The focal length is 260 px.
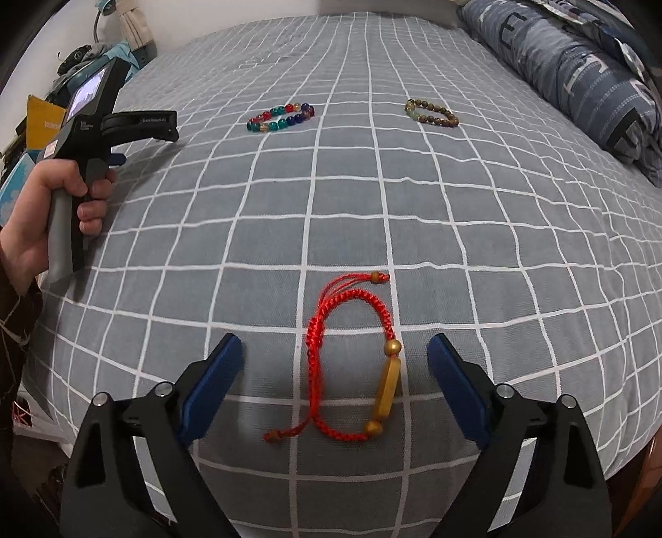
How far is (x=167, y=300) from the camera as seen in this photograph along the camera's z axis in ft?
0.435

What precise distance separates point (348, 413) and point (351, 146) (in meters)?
0.191

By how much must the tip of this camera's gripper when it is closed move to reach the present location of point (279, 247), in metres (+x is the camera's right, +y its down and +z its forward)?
(-0.036, -0.050, 0.019)

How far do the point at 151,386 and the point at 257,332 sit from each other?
75mm

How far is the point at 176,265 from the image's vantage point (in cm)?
14.5

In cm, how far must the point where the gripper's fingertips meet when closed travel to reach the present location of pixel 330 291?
2.6

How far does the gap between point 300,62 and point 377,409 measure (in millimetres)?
574

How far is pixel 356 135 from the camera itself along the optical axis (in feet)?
0.669

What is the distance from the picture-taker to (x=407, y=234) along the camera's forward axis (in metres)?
0.152

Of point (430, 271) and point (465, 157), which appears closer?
point (430, 271)

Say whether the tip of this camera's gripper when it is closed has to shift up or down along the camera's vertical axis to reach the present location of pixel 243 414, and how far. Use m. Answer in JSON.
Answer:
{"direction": "down", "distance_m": 0.030}

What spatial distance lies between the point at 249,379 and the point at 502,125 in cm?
36.8

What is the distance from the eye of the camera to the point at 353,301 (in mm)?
131

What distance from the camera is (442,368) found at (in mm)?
91

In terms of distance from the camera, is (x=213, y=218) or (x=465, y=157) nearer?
(x=213, y=218)

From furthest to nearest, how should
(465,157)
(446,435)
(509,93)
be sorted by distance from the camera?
(509,93), (465,157), (446,435)

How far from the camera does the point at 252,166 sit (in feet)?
0.614

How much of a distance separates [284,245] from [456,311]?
10.5cm

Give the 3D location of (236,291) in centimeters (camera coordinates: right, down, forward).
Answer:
(-5.6, 1.2, 13.4)

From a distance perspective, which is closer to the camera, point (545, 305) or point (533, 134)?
point (545, 305)

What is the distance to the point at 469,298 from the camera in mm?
131

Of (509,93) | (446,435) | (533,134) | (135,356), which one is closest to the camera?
(446,435)

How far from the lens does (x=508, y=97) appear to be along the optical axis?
318mm

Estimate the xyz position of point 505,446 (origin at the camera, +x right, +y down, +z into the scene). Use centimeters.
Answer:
(4.2, 4.5, 4.2)

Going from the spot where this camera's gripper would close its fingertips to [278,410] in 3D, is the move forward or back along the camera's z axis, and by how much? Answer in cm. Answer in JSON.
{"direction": "back", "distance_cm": 2.9}

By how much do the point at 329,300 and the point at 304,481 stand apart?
9.0cm

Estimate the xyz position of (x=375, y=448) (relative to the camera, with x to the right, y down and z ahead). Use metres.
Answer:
(0.016, 0.077, 0.090)
